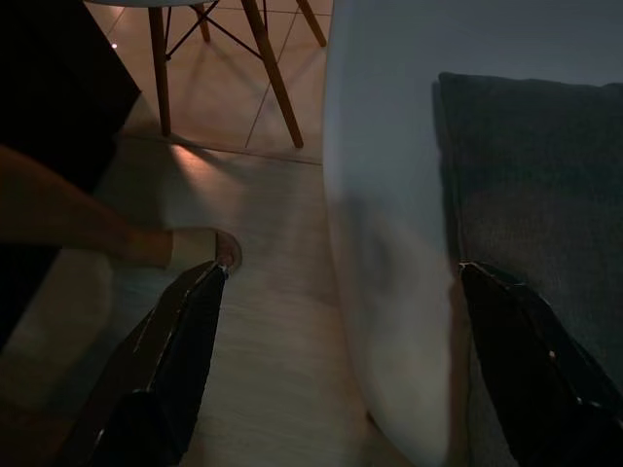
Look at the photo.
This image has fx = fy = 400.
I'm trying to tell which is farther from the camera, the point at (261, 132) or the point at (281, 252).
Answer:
the point at (261, 132)
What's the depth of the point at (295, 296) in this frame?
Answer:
79.0 centimeters
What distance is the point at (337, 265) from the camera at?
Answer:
38.4 centimeters
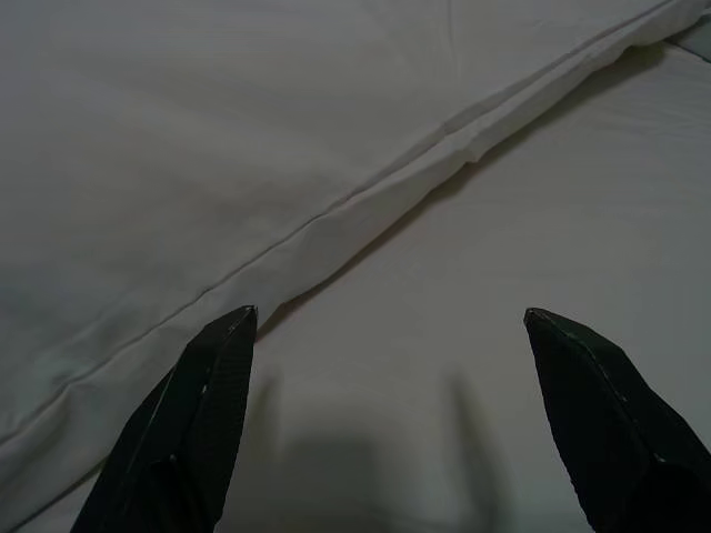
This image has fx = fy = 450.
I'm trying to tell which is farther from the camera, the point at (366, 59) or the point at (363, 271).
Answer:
the point at (363, 271)
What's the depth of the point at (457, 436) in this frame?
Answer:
18.7 centimeters
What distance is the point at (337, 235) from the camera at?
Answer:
19.1 centimeters
